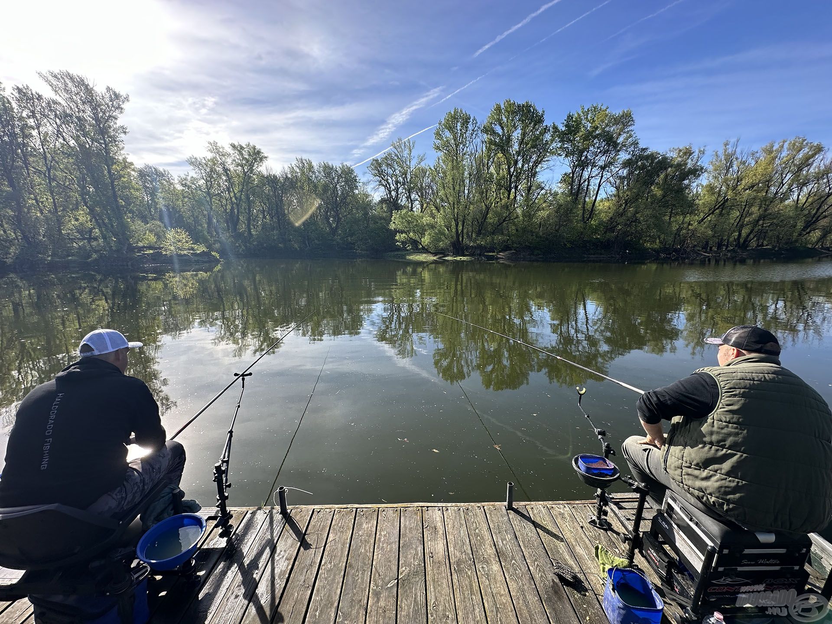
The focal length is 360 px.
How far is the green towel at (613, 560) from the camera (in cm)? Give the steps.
Endpoints: (594, 547), (628, 565)
Actual size ≈ 29.5 cm
Size in the image = √((628 - 594)² + (565 - 547)²) = 38 px
Distance = focal length · actual size / size in the image = 360 · 29.5 / 38 = 279.5 cm
